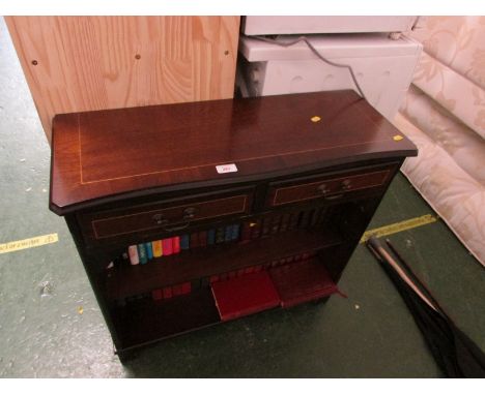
which farther the red book at (245, 295) vs the spot at pixel (69, 170): The red book at (245, 295)
point-to-point distance the spot at pixel (69, 170)–the red book at (245, 295): 25.8 inches
3D distance between the spot at pixel (52, 18) and the spot at pixel (371, 55): 29.1 inches
the spot at pixel (371, 55) depth (from camera): 46.2 inches
